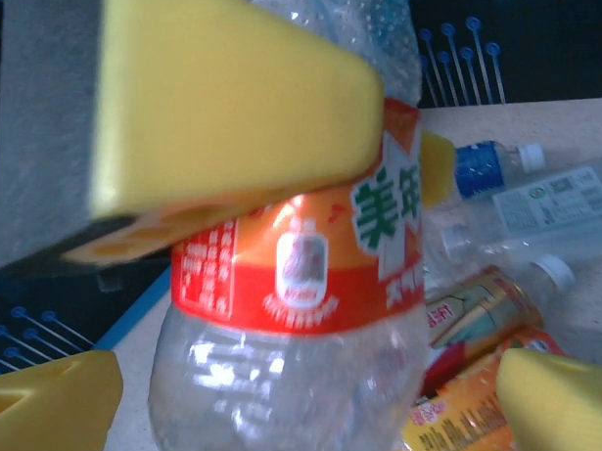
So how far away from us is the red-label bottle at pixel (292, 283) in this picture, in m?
0.064 metres.
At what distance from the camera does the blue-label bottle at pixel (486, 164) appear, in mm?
409 millimetres.
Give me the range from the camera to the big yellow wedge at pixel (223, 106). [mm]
49 millimetres.
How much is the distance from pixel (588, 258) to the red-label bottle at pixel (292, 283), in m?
0.365 metres.
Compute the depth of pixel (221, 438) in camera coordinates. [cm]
7.2 centimetres.
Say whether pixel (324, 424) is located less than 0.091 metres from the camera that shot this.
Yes.
